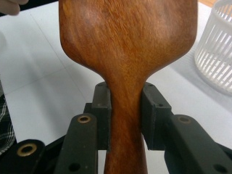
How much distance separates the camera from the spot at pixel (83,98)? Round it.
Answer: It's 10 in away.
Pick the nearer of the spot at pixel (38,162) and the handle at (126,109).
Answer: The spot at pixel (38,162), I think.
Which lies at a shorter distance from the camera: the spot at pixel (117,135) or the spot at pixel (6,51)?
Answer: Should be the spot at pixel (117,135).
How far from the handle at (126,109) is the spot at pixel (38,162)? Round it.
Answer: Around 2 in, point to point.
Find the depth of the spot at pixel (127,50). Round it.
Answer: Depth: 3 in.
